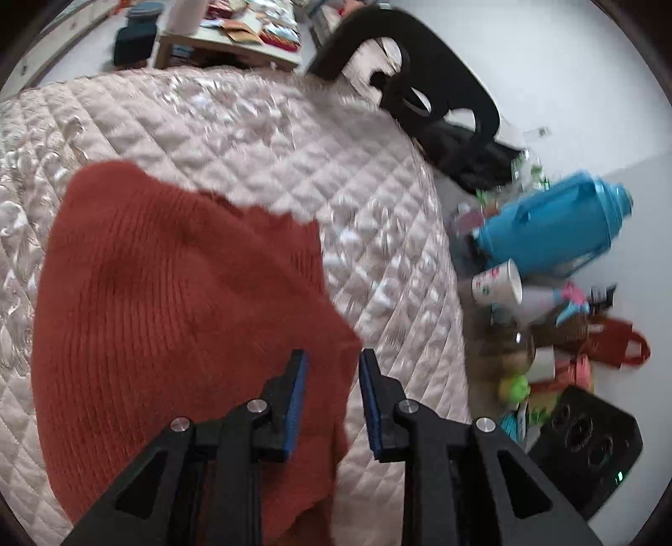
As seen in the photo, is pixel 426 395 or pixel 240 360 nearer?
pixel 240 360

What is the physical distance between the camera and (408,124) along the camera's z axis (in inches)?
14.59

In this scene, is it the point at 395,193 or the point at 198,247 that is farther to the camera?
the point at 395,193

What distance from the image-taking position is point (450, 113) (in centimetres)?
35.2

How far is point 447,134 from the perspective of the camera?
906 millimetres

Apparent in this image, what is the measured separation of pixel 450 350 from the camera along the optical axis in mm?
285

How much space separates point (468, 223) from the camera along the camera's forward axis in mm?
373

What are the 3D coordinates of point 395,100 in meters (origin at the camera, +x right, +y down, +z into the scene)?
(0.102, -0.302, 0.324)

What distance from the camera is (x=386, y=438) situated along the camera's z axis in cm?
7.0

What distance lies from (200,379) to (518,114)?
2148 millimetres

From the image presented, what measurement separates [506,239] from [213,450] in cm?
50.7

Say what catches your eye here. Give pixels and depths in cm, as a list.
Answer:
- sweater (168, 315): 10.4 cm

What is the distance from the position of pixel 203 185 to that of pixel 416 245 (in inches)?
9.19

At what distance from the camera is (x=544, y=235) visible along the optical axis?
338mm

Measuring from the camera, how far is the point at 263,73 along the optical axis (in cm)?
23.1

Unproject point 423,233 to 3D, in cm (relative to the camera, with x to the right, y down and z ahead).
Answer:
(11.5, -7.0, 30.5)

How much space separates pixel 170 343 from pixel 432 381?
255mm

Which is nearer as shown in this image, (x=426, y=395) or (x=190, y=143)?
(x=190, y=143)
